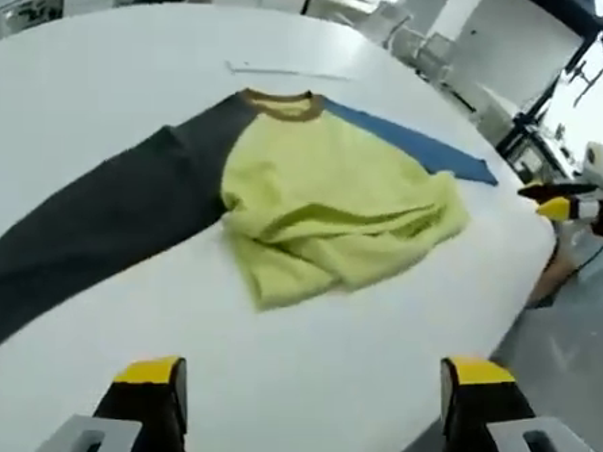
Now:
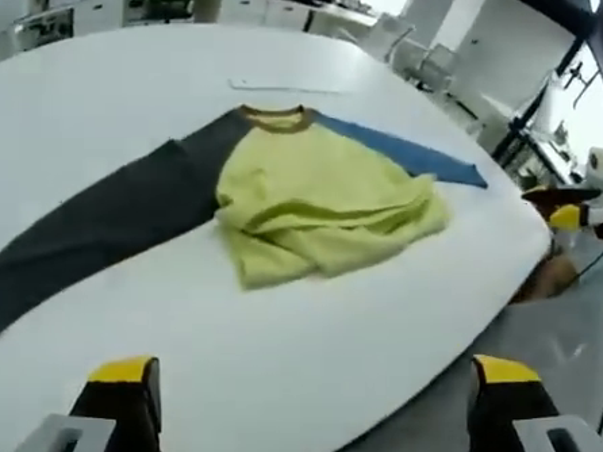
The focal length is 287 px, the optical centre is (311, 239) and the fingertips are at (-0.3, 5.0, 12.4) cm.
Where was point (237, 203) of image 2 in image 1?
[247, 206]
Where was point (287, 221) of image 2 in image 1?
[308, 228]
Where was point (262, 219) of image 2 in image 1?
[279, 226]
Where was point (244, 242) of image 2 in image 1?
[256, 253]
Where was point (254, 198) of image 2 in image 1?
[265, 198]
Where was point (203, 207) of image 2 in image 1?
[205, 208]
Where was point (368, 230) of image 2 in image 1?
[393, 236]
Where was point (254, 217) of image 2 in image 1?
[271, 224]
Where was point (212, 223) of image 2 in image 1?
[219, 229]
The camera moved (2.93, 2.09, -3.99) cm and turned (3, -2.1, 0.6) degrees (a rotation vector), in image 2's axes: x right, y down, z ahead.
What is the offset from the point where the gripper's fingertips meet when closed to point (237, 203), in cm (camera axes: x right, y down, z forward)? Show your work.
Same point in image 1: (247, 206)
Lens distortion: small
With the camera's turn undone = (247, 206) rotated by (-3, 2.1, -0.6) degrees = (258, 222)
Disparity in x = 258 − 237 = 21 px
Pixels from centre = 258 − 311 = -53 px
Depth = (focal length × move right − pixels from centre × move ahead) / disparity = (287 × 2.93 − (-53) × (-3.99)) / 21 = (840.91 − 211.47) / 21 = 629.44 / 21 = 30.0 cm
Right of the camera ≈ -8.0 cm
Down from the camera ≈ -3.9 cm
Offset = (right, down, depth) − fingertips = (-8.0, -3.9, 30.0) − (-0.3, 5.0, 12.4) = (-7.7, -8.9, 17.6) cm
Is that point where the fingertips would close? no
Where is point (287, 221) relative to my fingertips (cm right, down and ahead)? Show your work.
Same point in image 1: (308, 228)
Lens distortion: small
With the camera's turn undone = (308, 228) rotated by (-3, 2.1, -0.6) degrees = (318, 243)
Disparity in x = 318 − 287 = 31 px
Pixels from centre = 318 − 311 = 7 px
Depth = (focal length × move right − pixels from centre × move ahead) / disparity = (287 × 2.93 − 7 × (-3.99)) / 31 = (840.91 − (-27.93)) / 31 = 868.84 / 31 = 28.0 cm
Right of the camera = (x − centre x) × depth / focal length = (287 − 311) × 28.0 / 287 = -2.3 cm
Down from the camera = (y − centre y) × depth / focal length = (221 − 239) × 28.0 / 287 = -1.8 cm
Offset = (right, down, depth) − fingertips = (-2.3, -1.8, 28.0) − (-0.3, 5.0, 12.4) = (-2.0, -6.8, 15.6) cm
Is that point where the fingertips would close? no
